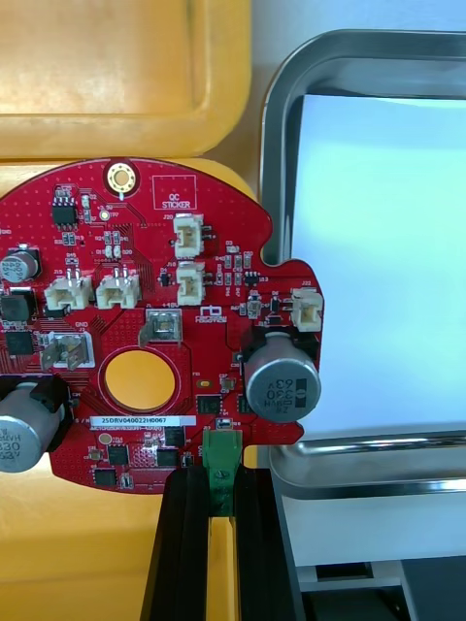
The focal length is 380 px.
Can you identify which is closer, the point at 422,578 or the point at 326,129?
the point at 326,129

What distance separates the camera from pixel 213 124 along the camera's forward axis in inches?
5.43

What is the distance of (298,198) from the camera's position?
211mm

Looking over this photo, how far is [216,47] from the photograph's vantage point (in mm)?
130

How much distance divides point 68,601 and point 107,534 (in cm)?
5.4

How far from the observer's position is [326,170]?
20.8 centimetres

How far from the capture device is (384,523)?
290 millimetres

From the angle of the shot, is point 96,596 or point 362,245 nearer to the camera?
point 362,245

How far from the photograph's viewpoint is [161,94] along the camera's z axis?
7.56 inches

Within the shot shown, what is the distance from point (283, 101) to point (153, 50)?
72mm

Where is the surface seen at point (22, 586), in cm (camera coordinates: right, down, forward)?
(-14.5, 20.6, 27.2)

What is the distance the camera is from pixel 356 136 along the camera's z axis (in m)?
0.20

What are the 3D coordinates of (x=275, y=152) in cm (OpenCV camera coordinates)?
(2.4, -7.0, 17.9)

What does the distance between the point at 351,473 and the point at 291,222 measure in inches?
6.51

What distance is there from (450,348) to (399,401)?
0.157 feet

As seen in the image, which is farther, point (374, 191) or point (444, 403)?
point (444, 403)

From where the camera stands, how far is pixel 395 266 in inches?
8.96
